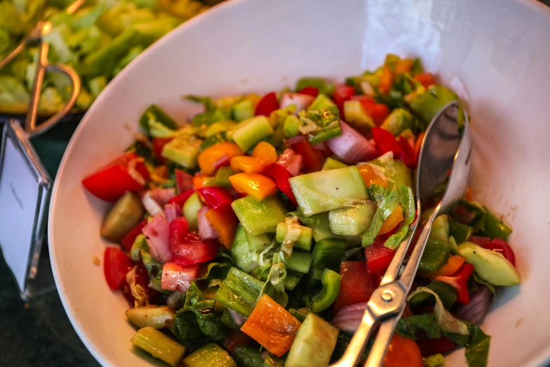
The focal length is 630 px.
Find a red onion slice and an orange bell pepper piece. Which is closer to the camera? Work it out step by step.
Red onion slice: pixel (352, 146), depth ~ 35.9 cm
Orange bell pepper piece: pixel (271, 326), depth ~ 30.3 cm
Compare the depths: 30.3 < 35.9
Closer to the camera: orange bell pepper piece
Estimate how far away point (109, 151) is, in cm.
39.7
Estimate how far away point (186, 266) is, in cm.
34.0
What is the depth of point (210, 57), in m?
0.439
